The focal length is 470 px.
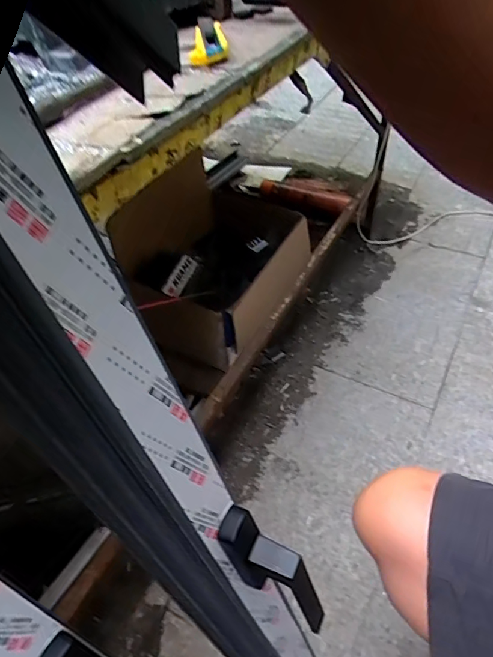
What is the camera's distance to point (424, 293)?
1.32 m

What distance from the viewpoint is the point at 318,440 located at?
3.251ft

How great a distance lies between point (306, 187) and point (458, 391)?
38.42 inches

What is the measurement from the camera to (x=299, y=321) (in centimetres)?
124.8

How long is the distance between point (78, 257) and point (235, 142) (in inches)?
80.35

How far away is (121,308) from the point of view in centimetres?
25.1

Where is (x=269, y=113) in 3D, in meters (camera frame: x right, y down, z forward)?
(0.115, -1.069, 2.337)

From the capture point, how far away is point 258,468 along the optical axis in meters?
0.95

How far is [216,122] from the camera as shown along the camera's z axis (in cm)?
51.7

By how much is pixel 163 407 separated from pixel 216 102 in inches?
13.70

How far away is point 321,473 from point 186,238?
2.194 feet

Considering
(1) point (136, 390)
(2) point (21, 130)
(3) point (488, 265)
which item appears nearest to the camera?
(2) point (21, 130)

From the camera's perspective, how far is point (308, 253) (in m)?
1.10

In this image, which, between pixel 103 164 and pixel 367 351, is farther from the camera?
pixel 367 351

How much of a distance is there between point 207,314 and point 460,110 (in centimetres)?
74.6

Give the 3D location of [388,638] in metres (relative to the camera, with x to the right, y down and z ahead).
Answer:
(0.223, 0.488, 0.738)

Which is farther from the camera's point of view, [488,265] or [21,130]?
[488,265]

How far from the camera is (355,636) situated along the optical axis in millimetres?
743

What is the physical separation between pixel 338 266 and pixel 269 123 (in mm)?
1285

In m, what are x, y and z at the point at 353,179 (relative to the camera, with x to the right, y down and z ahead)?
(0.398, -0.557, 1.752)

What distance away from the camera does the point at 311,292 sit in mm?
1302

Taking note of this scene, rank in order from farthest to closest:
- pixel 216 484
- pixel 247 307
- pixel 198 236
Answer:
1. pixel 198 236
2. pixel 247 307
3. pixel 216 484

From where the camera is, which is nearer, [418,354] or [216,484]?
[216,484]
